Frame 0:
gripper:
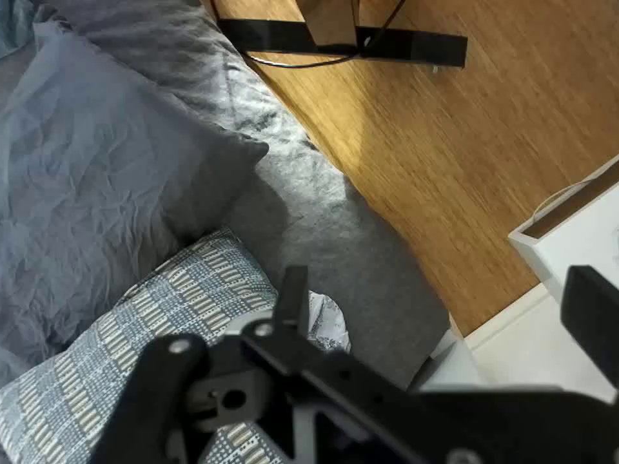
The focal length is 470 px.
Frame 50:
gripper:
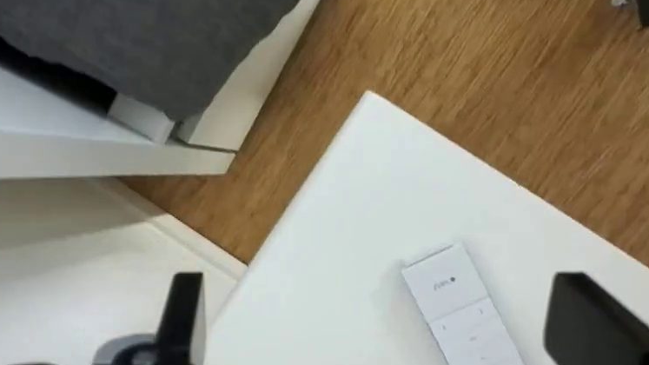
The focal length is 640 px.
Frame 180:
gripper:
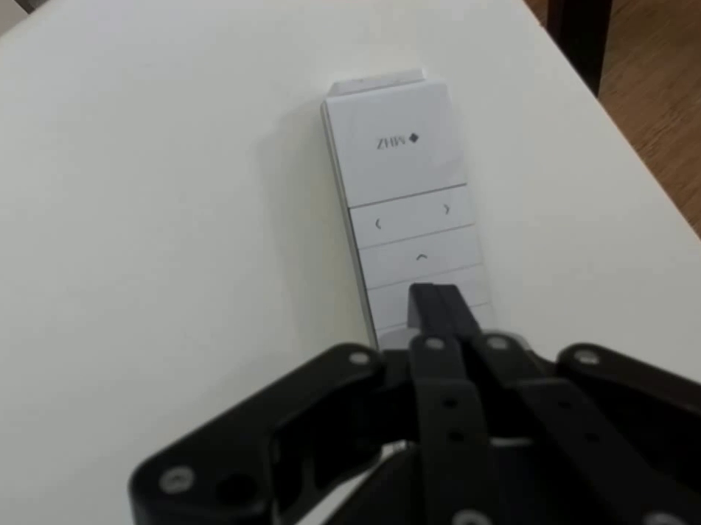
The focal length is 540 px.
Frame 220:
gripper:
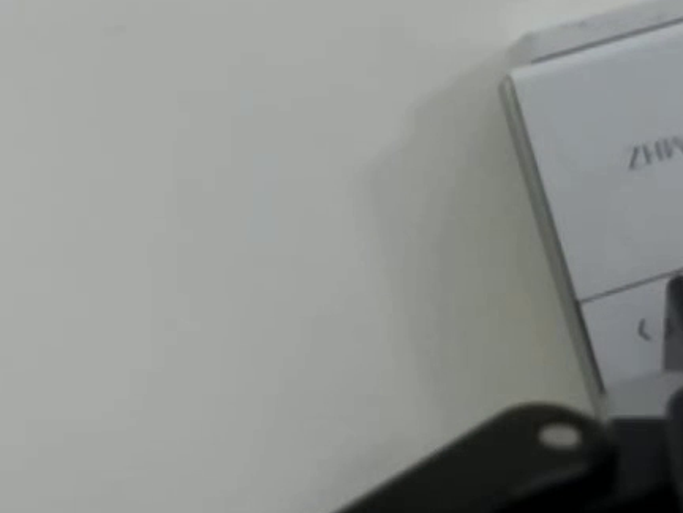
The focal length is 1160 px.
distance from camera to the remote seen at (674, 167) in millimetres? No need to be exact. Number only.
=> 171
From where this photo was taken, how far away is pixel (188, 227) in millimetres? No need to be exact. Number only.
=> 187
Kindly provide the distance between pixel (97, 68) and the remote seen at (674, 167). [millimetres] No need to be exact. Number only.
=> 90
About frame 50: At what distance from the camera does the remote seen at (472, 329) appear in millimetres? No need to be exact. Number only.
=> 403
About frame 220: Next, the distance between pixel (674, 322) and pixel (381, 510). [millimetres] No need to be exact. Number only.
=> 64
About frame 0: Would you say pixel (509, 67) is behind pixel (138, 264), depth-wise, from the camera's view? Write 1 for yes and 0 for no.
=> 1
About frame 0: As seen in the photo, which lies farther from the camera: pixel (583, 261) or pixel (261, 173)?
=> pixel (261, 173)
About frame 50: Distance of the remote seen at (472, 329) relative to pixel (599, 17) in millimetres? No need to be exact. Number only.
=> 759
